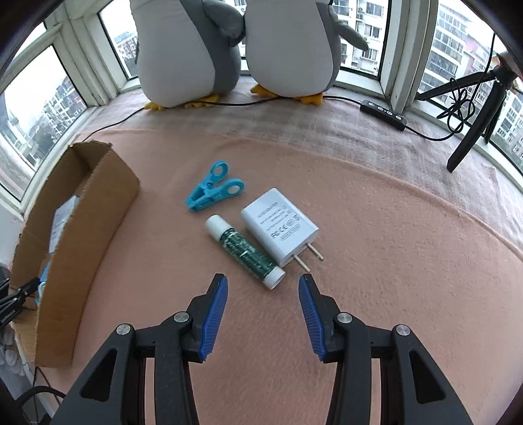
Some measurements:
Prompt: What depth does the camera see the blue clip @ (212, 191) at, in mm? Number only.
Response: 165

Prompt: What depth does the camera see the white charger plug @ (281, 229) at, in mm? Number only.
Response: 134

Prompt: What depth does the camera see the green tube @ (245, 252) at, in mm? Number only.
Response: 138

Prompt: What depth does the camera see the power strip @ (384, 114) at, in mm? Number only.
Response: 204

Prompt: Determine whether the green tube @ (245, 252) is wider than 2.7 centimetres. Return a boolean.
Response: false

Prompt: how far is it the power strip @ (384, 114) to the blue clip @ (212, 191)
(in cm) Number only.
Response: 24.2

